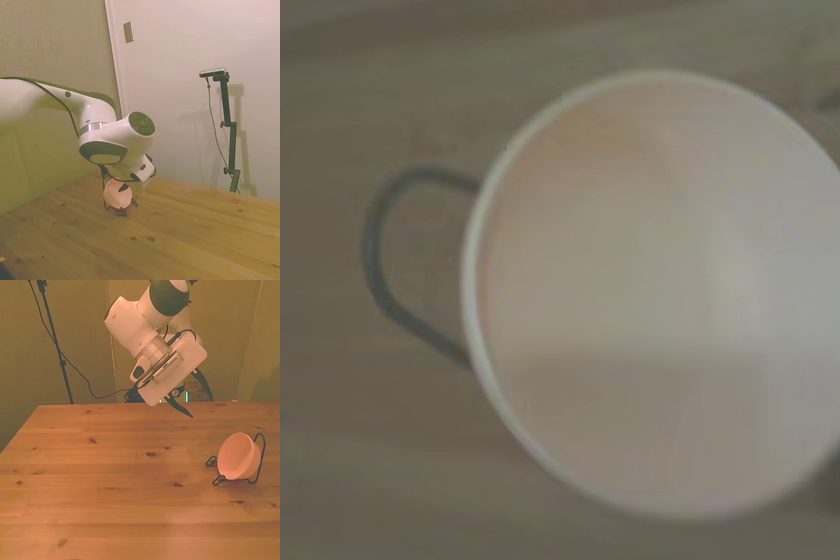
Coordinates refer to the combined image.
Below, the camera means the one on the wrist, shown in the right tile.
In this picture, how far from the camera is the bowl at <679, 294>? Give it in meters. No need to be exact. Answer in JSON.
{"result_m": 0.33}
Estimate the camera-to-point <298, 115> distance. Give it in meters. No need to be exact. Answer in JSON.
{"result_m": 0.57}
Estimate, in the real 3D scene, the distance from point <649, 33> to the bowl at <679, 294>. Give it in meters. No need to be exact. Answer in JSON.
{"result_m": 0.14}
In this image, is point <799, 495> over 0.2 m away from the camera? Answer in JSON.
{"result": true}
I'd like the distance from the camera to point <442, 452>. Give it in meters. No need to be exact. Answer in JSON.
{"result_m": 0.42}
